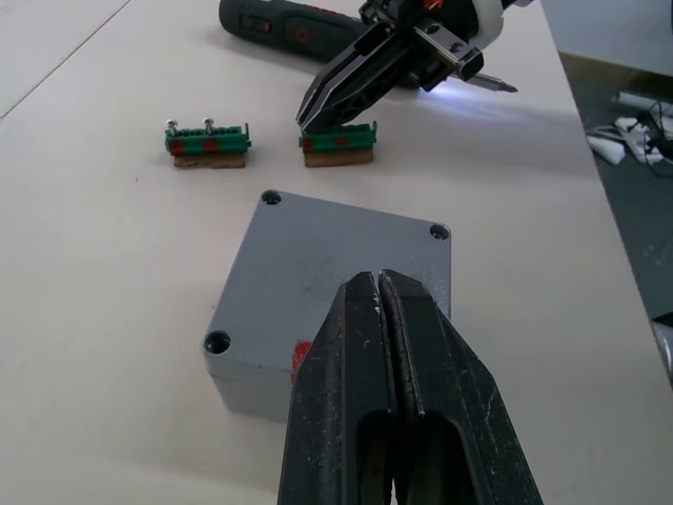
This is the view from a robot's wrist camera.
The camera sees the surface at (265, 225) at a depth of 0.153 m.
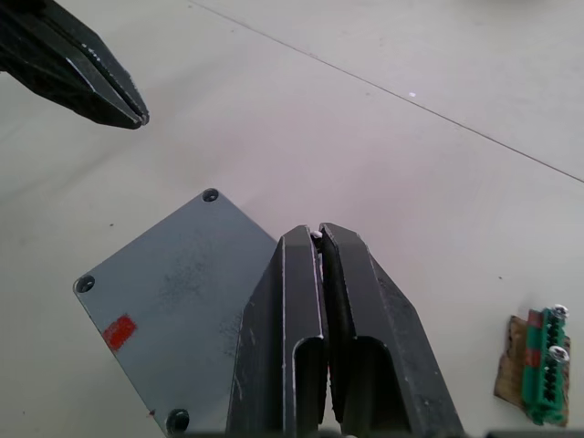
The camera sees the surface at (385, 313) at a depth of 0.063 m.
